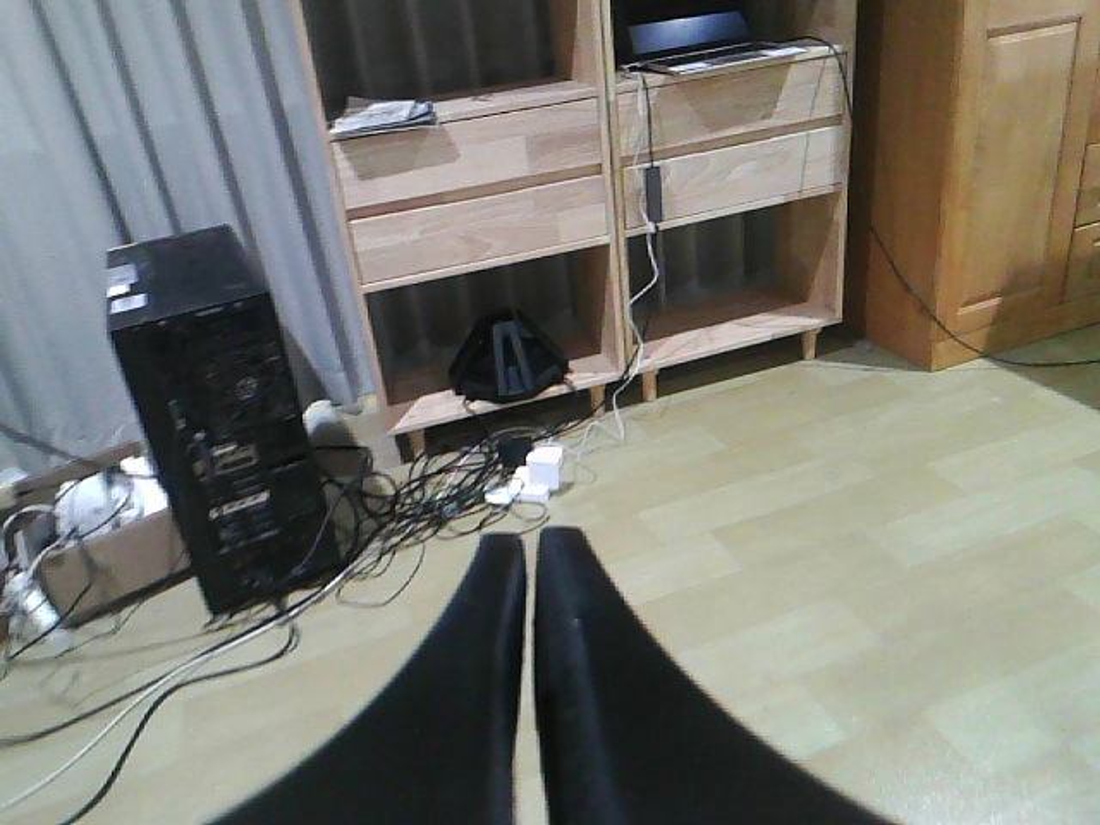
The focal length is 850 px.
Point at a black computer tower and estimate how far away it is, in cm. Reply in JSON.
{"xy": [217, 415], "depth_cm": 143.2}
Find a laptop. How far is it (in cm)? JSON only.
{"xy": [696, 38], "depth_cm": 194.2}
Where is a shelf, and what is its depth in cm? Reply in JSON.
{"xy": [473, 191], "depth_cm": 174.9}
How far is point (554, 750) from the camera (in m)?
0.078
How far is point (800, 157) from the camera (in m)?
1.935
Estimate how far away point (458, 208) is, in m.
1.752
